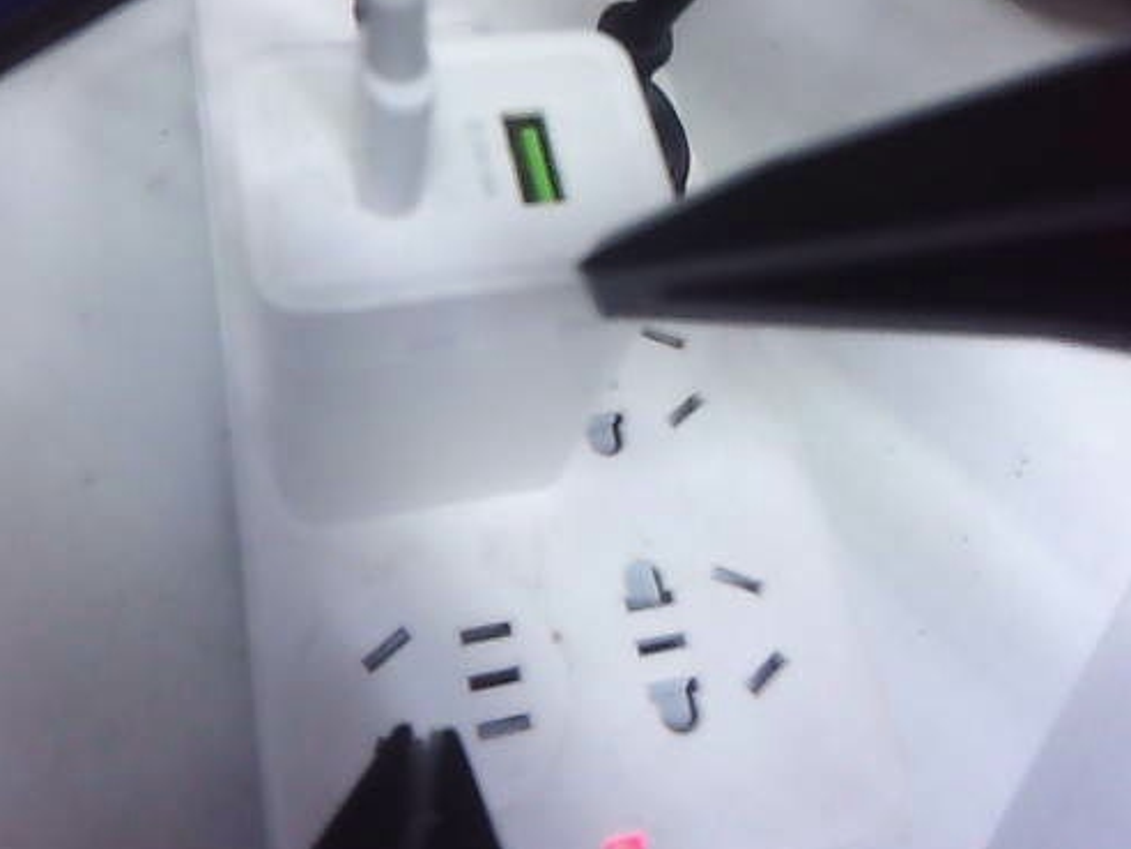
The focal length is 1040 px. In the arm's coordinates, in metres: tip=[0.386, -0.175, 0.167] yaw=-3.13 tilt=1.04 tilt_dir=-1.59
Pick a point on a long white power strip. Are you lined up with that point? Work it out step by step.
Long white power strip: pixel (633, 640)
Going straight down, the gripper lands at: (431, 819)
Gap right in the picture: about 0.028 m
Gap up in the picture: about 0.022 m
Picture right, in the arm's axes = (cos(yaw), sin(yaw)) = (cos(-3.13), sin(-3.13)) = (-1.000, -0.012)
Picture up, in the arm's axes = (-sin(yaw), cos(yaw)) = (0.012, -1.000)
Move = gap right * picture right + gap up * picture up = 0.028 * (-1.000, -0.012) + 0.022 * (0.012, -1.000) = (-0.028, -0.022) m
New position = tip + move = (0.386, -0.175) + (-0.028, -0.022) = (0.358, -0.197) m
Length of the move = sqrt((-0.028)^2 + (-0.022)^2) = 0.036 m
Lined up (within 0.02 m)? 0.036 >= 0.02, so no
